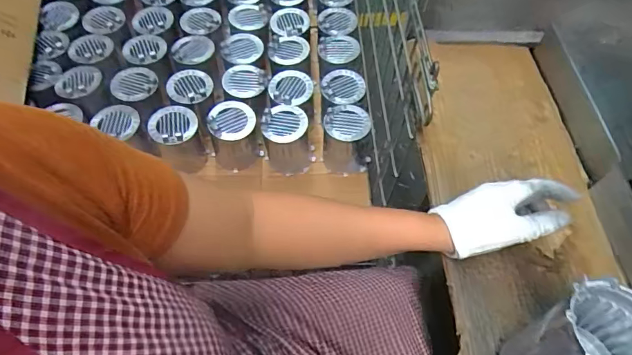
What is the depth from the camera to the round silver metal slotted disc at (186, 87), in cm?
82.9
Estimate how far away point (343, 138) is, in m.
0.80
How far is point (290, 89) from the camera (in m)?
0.83
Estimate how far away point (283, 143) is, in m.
0.81
